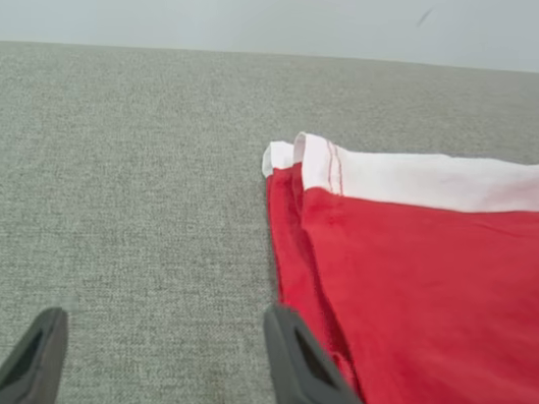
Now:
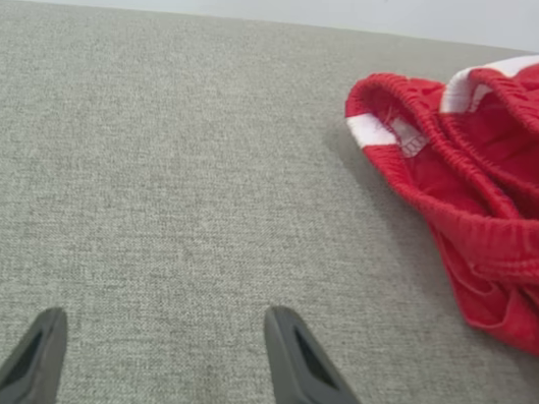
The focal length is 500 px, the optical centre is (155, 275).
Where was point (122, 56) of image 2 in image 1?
[160, 107]
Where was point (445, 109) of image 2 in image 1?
moved
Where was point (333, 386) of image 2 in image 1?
on the gripper
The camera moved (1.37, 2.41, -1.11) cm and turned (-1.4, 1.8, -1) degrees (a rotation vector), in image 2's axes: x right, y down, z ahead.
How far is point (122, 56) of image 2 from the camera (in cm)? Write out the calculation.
Match in image 1: (160, 107)
Lens distortion: small
With the camera's turn undone = (160, 107) rotated by (1.4, -1.8, 1) degrees = (147, 93)
Parallax in y = 93 − 56 = 37 px
Pixels from centre = 93 − 275 = -182 px
Depth = (focal length × move down − pixels from centre × move ahead) / parallax = (500 × 2.41 − (-182) × (-1.11)) / 37 = (1205 − 202.02) / 37 = 1002.98 / 37 = 27.1 cm
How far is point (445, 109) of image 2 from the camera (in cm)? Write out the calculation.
Match in image 1: it moved, so can't triangulate
Estimated depth ≈ 18.2 cm
